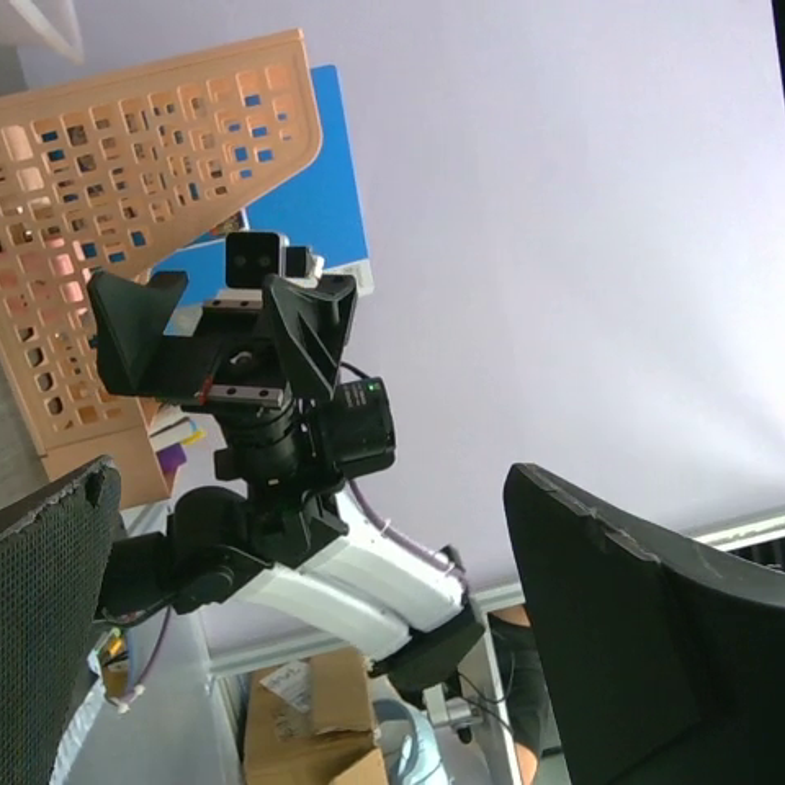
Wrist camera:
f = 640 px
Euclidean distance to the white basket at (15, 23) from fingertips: 0.437 metres
